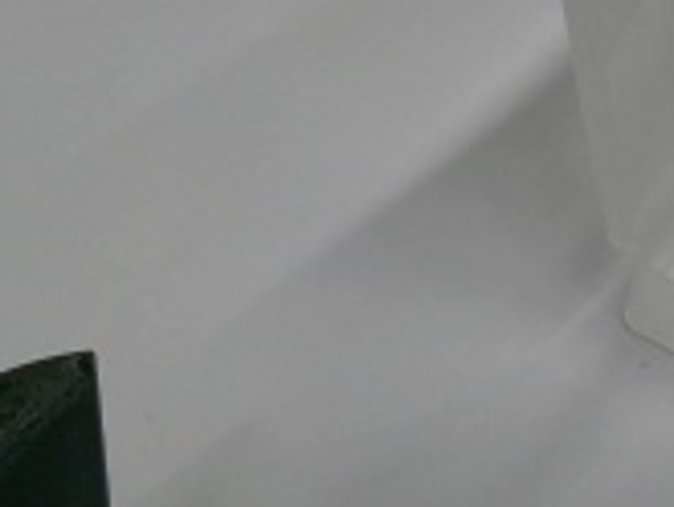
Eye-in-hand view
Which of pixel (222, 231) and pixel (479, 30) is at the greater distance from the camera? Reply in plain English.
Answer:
Pixel (479, 30), I'd say.
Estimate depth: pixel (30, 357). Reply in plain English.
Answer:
It's 0.196 m away.
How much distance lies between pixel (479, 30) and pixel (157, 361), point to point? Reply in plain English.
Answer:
About 0.150 m, straight-line.
